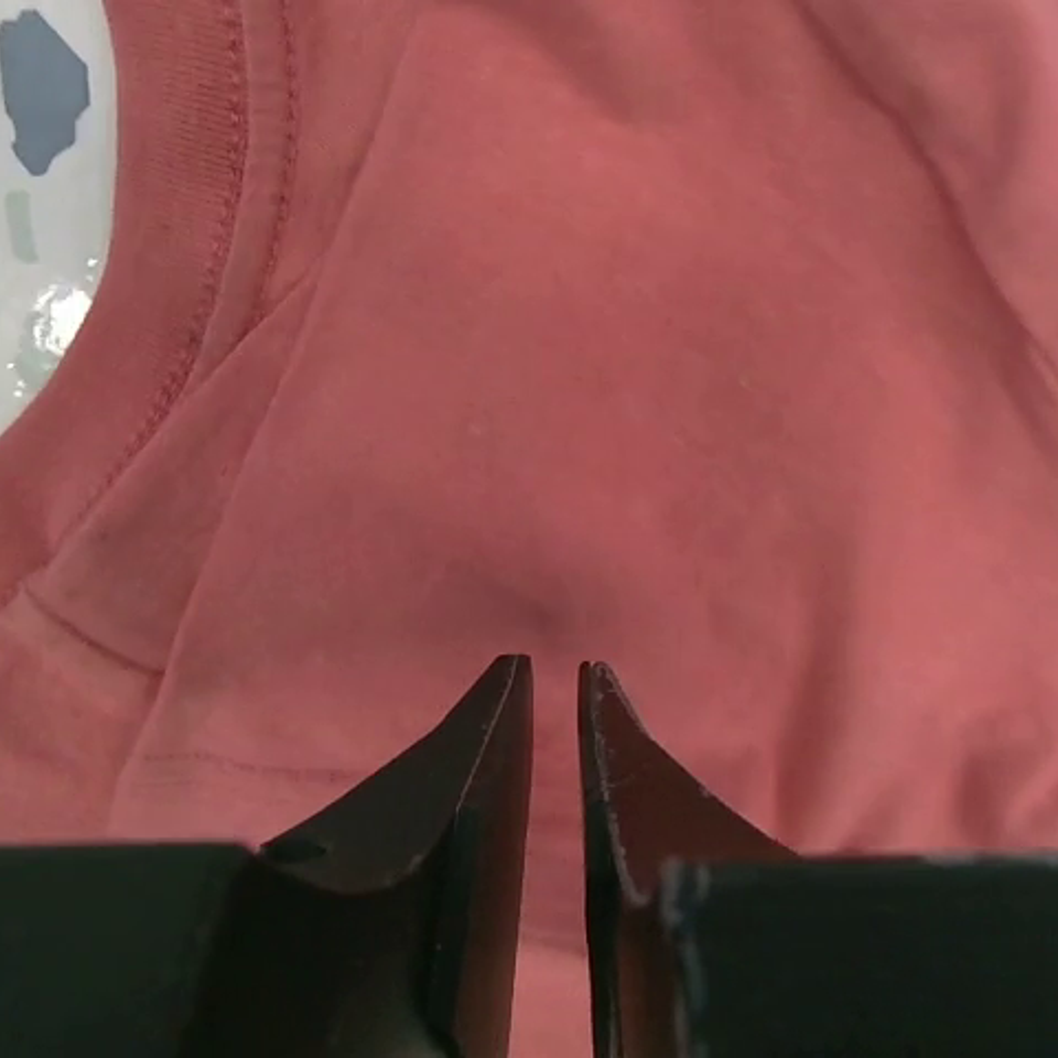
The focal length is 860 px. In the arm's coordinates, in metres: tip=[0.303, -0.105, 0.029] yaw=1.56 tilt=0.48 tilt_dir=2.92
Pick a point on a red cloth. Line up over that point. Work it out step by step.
Red cloth: pixel (799, 362)
Going straight down, the gripper lands at: (545, 623)
Gap right in the picture ≈ 0.048 m
Gap up in the picture ≈ 0.049 m
Picture right, in the arm's axes = (cos(yaw), sin(yaw)) = (cos(1.56), sin(1.56)) = (0.011, 1.000)
Picture up, in the arm's axes = (-sin(yaw), cos(yaw)) = (-1.000, 0.011)
Move = gap right × picture right + gap up × picture up = 0.048 × (0.011, 1.000) + 0.049 × (-1.000, 0.011) = (-0.048, 0.049) m
Target = tip + move = (0.303, -0.105) + (-0.048, 0.049) = (0.255, -0.056) m
Distance to move = √((-0.048)² + 0.049²) = 0.069 m
Lined up to begin with (within 0.02 m)? 0.069 ≥ 0.02, so no
